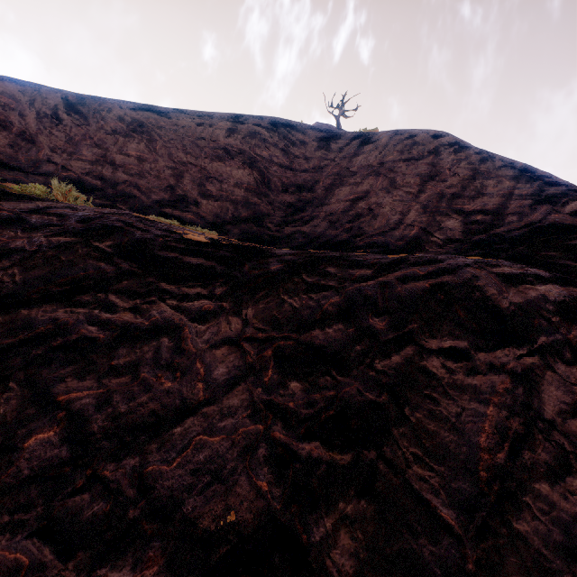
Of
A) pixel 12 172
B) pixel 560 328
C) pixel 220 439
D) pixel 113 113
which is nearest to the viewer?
pixel 220 439

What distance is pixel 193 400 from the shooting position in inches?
91.3

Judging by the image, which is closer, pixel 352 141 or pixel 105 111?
pixel 105 111

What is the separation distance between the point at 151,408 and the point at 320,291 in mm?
2155

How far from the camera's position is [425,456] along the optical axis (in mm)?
2084

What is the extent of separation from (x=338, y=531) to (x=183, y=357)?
1.77 metres

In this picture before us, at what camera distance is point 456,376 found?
8.40 ft

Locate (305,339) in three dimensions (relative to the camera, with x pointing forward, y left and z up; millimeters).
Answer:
(2941, -170, -519)

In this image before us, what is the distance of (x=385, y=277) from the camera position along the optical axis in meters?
3.62

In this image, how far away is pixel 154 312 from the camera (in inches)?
121

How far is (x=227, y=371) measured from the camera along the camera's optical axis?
2.58 m

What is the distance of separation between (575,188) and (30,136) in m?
12.6

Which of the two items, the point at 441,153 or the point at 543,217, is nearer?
the point at 543,217

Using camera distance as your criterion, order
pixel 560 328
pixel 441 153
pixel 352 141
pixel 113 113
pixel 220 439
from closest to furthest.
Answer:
pixel 220 439, pixel 560 328, pixel 441 153, pixel 113 113, pixel 352 141

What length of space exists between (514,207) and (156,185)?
8550mm

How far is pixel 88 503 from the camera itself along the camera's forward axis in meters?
1.71

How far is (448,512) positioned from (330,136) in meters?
11.6

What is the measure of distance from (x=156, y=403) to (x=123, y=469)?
47 centimetres

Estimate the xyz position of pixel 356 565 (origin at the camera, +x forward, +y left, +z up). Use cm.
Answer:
(160, -38, -154)

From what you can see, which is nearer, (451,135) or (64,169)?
(64,169)

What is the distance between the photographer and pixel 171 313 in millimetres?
3096

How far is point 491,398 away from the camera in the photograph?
2.38 m

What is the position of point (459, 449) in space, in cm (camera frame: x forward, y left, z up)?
(211, -125, -118)
